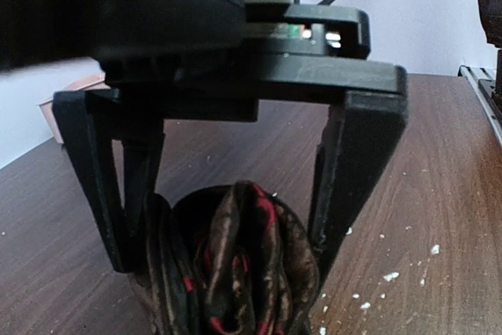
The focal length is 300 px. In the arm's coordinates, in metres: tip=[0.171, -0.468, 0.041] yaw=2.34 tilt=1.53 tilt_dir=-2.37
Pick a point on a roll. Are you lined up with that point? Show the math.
Roll: pixel (238, 289)
Where the gripper would land, going straight down: (231, 317)
Gap right in the image ≈ 0.007 m
Gap up in the image ≈ -0.008 m, after correcting for the viewing angle (in raw pixels, the point is above the landing spot)
Image right, in the arm's axes = (cos(yaw), sin(yaw)) = (cos(2.34), sin(2.34)) = (-0.696, 0.718)
Image up, in the arm's axes = (-sin(yaw), cos(yaw)) = (-0.718, -0.696)
Move = gap right × image right + gap up × image up = 0.007 × (-0.696, 0.718) + (-0.008) × (-0.718, -0.696) = (0.001, 0.011) m
Goal = tip + move = (0.171, -0.468) + (0.001, 0.011) = (0.172, -0.457) m
Distance to move = √(0.001² + 0.011²) = 0.011 m
Lined up (within 0.02 m)? 0.011 < 0.02, so yes
